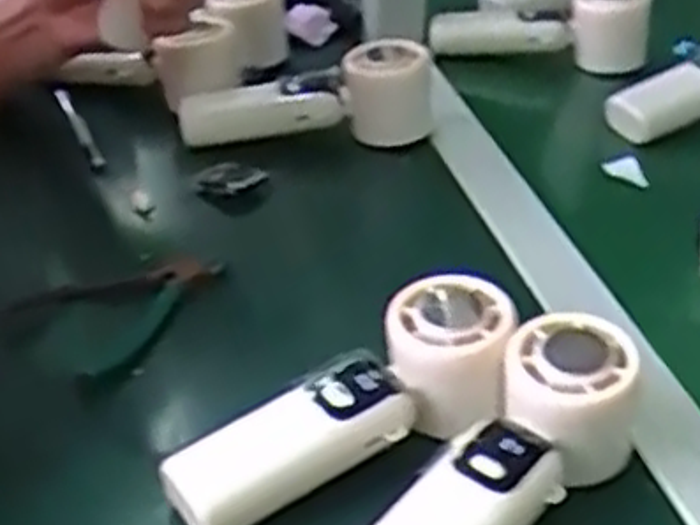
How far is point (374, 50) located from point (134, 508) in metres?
0.341

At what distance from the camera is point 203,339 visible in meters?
0.579

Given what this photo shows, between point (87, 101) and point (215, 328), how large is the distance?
0.280m

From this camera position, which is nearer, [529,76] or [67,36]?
[67,36]

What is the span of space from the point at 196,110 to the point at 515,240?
22.8 centimetres

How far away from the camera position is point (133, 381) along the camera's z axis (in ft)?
1.738

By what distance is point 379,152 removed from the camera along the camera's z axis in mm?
720

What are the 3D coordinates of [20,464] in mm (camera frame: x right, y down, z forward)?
(-151, 93, 505)

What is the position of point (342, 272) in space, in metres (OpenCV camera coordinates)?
(-0.004, 0.006, 0.668)

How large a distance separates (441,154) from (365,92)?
64 millimetres

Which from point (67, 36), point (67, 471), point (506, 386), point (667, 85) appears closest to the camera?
point (506, 386)

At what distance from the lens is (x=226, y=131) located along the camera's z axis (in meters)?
0.705

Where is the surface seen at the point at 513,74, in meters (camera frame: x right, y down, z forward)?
(0.130, -0.149, 0.875)

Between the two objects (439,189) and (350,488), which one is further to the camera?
(439,189)

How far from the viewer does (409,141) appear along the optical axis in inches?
28.55

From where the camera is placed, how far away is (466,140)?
2.334 feet

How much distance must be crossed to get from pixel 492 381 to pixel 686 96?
36.2 centimetres

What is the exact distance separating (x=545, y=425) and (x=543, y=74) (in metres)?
0.483

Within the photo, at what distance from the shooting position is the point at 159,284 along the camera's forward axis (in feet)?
1.883

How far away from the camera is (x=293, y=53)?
82.2 cm

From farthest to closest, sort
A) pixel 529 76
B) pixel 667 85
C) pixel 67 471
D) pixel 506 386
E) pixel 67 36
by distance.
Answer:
pixel 529 76
pixel 667 85
pixel 67 36
pixel 67 471
pixel 506 386

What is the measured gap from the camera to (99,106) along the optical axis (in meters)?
0.796

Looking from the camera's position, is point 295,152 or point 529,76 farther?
point 529,76
